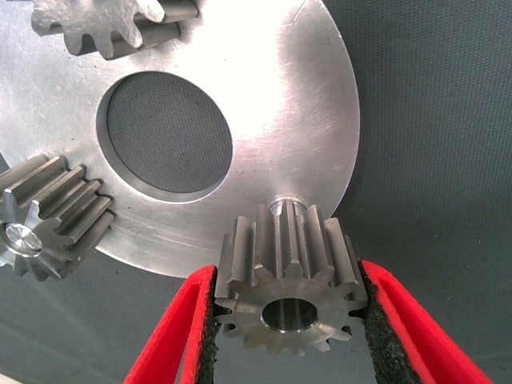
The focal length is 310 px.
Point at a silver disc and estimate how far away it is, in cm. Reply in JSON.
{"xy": [269, 59], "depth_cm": 9.0}
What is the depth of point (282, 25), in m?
0.086
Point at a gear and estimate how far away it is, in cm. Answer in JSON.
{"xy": [56, 218], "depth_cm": 10.4}
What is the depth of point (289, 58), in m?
0.090
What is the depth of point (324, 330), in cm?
8.7
